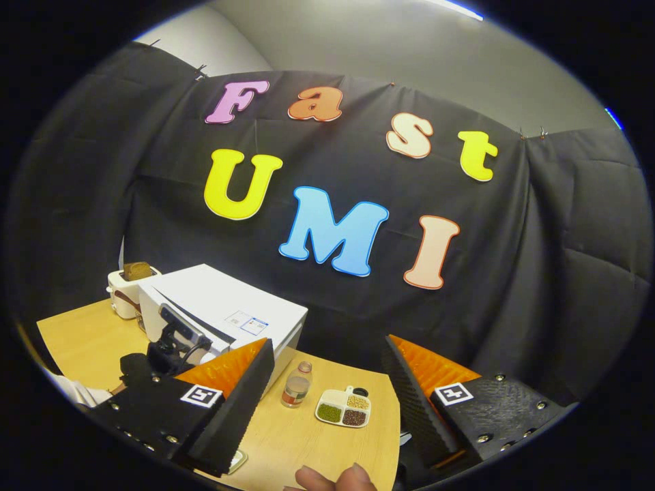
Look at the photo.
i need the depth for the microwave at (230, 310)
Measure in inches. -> Around 18.2 in.
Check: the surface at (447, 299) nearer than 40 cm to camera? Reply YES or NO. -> NO
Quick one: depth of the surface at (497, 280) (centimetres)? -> It's about 68.9 cm away.
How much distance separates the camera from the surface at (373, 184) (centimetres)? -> 74.1 cm from the camera.
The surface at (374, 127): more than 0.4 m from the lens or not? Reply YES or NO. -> YES
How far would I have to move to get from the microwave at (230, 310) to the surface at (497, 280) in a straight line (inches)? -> Estimated: 37.6 in.
